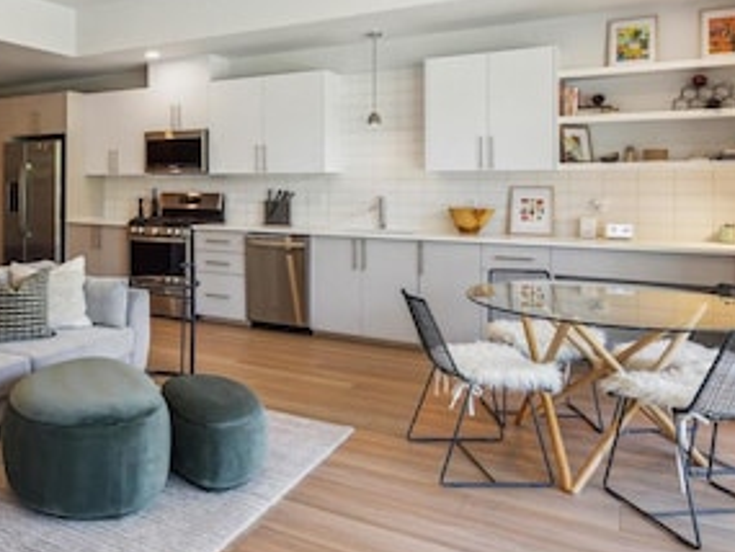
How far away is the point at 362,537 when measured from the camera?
2.71m

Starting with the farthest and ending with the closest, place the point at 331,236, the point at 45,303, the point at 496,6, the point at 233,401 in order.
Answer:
the point at 331,236
the point at 496,6
the point at 45,303
the point at 233,401

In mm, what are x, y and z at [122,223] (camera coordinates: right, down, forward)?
(-2529, -533, 6575)

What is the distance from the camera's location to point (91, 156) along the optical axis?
646cm

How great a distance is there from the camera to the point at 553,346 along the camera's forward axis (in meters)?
3.50

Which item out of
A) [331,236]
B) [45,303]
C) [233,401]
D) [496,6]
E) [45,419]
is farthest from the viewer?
[331,236]

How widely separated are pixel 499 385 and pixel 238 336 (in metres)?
3.07

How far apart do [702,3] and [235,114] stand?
351 cm

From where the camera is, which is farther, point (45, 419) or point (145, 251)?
point (145, 251)

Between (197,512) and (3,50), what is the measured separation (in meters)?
4.66

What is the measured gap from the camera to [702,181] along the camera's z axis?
5229 mm

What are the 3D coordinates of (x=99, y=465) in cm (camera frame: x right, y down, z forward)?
(-103, 72, 251)

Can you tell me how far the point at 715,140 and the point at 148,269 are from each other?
15.2 feet

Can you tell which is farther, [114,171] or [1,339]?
[114,171]

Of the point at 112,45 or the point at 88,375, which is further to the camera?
the point at 112,45

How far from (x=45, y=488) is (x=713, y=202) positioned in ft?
15.2

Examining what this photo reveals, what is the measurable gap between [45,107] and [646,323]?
6016 millimetres

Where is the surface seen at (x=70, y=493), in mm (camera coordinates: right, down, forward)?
(-1139, 833, 2503)

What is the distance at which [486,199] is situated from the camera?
571 centimetres

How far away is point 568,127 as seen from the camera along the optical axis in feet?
17.5

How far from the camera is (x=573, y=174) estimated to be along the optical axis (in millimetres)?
5511

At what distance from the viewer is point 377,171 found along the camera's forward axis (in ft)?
19.5

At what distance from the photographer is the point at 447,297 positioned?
17.6 feet
